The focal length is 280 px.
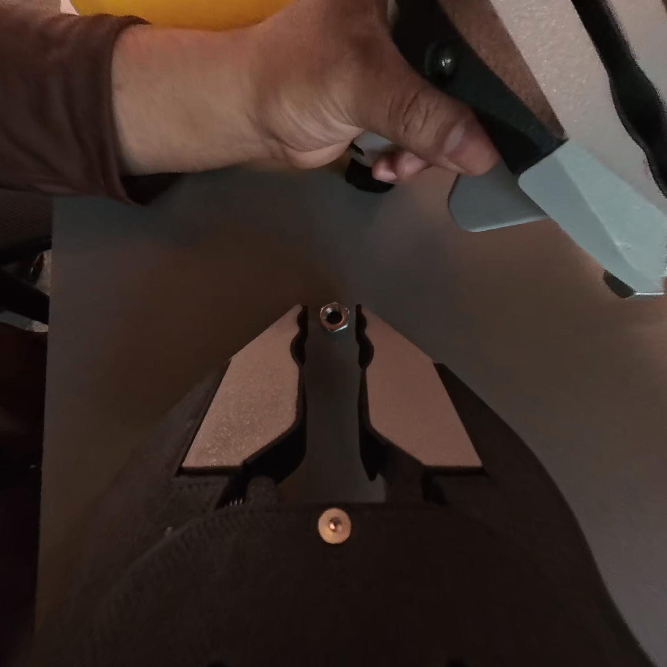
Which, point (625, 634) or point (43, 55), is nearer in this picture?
point (625, 634)

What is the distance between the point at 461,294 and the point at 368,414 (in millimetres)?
117

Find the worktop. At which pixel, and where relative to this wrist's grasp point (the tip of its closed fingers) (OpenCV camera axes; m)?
(180, 270), offset (-0.098, -0.027, 0.028)

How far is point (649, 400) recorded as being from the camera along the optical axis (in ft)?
0.46

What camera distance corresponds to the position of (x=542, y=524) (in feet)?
0.18

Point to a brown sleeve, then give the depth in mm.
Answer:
[54,101], 144 mm

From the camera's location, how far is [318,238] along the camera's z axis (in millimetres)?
180

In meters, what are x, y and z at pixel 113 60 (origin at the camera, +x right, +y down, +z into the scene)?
(-0.108, -0.134, 0.138)

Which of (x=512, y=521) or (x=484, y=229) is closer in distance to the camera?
(x=512, y=521)

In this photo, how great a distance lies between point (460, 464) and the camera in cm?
6.4

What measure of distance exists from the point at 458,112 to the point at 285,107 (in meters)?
0.07

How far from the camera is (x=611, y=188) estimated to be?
3.06 inches

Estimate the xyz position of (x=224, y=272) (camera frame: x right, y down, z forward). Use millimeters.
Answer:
(-70, -39, 178)

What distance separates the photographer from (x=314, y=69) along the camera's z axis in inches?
4.23

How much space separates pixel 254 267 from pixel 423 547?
0.544ft

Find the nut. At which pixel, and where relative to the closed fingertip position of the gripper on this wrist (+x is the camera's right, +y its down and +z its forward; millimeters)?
(334, 317), offset (1, 5, 9)

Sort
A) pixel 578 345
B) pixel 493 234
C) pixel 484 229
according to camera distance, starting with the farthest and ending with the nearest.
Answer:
1. pixel 493 234
2. pixel 578 345
3. pixel 484 229

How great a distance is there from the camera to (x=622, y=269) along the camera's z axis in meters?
0.09

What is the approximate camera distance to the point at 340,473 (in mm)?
141

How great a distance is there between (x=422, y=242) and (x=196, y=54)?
0.14 metres
